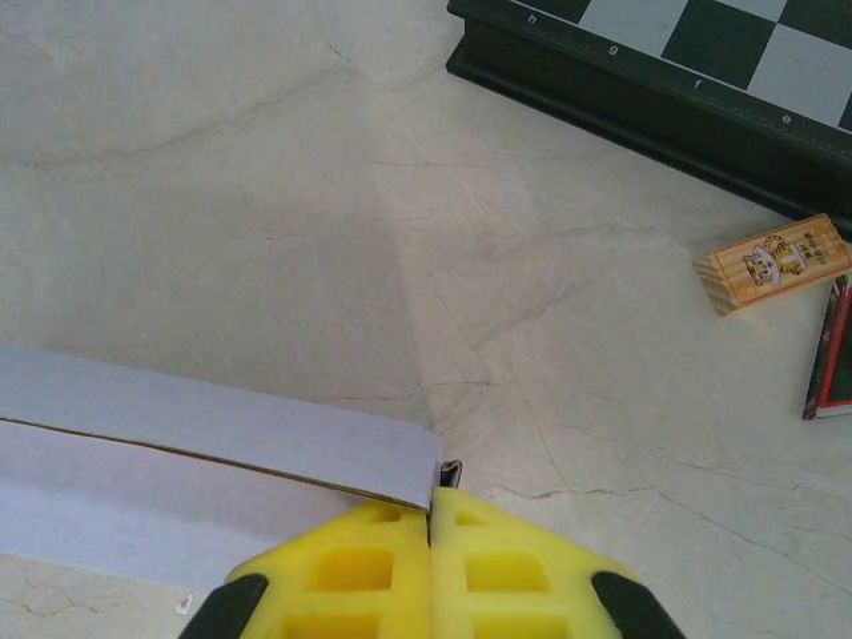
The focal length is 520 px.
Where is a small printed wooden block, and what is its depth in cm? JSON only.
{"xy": [803, 253], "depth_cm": 23.3}
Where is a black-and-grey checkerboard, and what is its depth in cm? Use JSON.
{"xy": [782, 52], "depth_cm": 22.9}
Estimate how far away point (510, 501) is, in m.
0.225
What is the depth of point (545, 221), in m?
0.257
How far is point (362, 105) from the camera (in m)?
0.278
